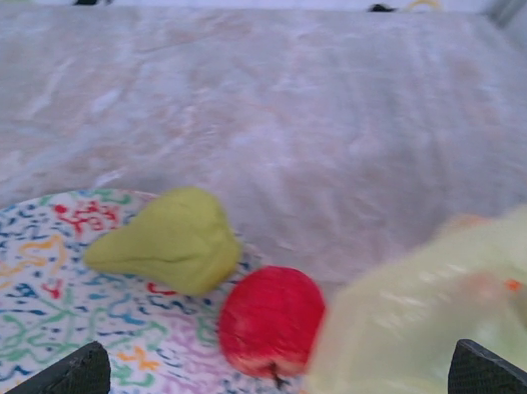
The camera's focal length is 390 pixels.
Does nudging the green-yellow pear toward the right edge of the picture mean closing in on the red apple sideways? Answer: yes
Would moving the red apple leftward in the camera view bring it horizontally closer to the green-yellow pear? Answer: yes
For a loop over y counting down from height-1 in top-left-origin pixel coordinates, which is reached first, the red apple or the green-yellow pear? Answer: the red apple
